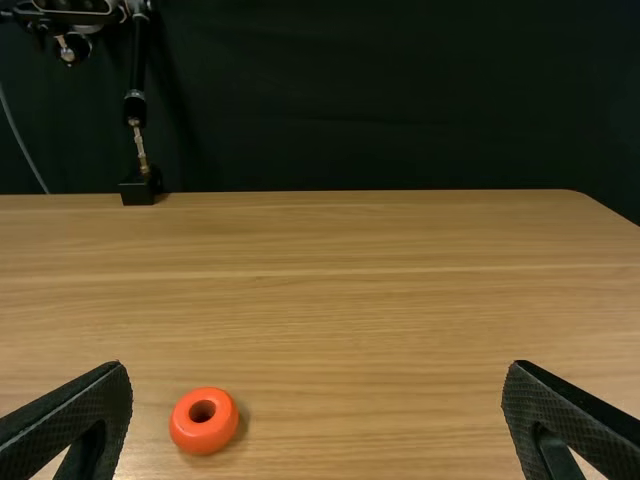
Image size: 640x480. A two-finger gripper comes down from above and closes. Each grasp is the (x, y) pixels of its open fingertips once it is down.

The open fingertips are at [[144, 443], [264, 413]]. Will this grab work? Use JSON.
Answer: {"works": true}

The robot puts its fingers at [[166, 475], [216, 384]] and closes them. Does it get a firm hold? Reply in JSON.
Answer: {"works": true}

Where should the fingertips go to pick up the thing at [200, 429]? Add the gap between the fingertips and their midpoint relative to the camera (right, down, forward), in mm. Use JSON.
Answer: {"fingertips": [[154, 446], [253, 411]], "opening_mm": 65, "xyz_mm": [-71, 124, 256]}

